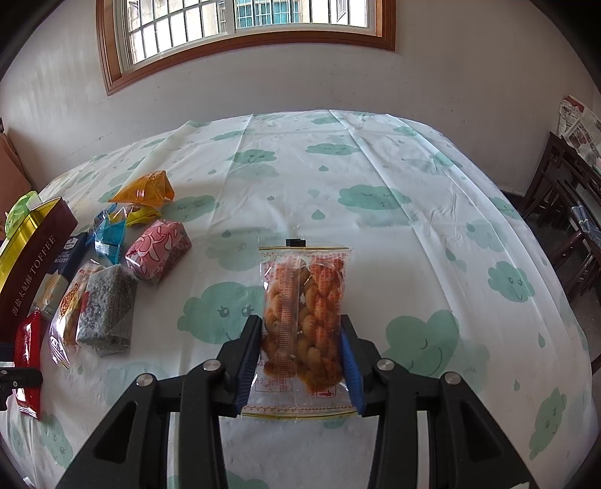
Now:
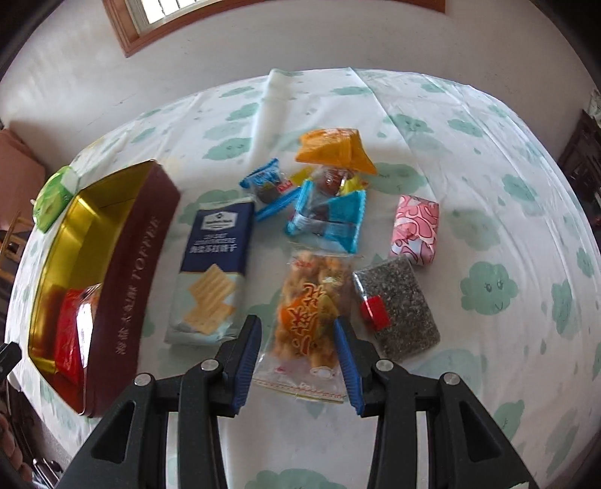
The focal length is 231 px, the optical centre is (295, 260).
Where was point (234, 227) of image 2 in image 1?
[72, 247]
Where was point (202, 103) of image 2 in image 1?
[128, 153]
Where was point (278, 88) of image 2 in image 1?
[174, 140]
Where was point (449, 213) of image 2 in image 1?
[218, 233]
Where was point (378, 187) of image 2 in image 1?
[168, 217]
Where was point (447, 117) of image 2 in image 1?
[312, 143]
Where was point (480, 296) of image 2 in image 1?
[205, 320]
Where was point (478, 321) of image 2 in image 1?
[191, 346]
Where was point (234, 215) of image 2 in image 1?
[76, 240]
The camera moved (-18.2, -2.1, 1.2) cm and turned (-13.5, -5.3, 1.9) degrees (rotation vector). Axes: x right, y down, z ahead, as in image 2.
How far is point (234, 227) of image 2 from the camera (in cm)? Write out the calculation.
Same point in image 1: (72, 247)
Lens distortion: too large to triangulate
Depth by eye ≈ 16.4 cm
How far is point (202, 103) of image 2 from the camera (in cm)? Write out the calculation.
Same point in image 1: (128, 153)
Lens distortion: too large to triangulate
Depth by eye ≈ 34.1 cm
